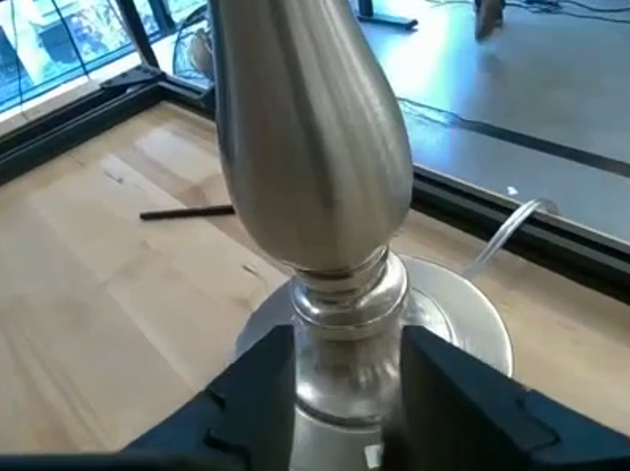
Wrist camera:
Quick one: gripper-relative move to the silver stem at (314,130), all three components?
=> Left 0.009 meters, up 0.040 meters, forward 0.043 meters
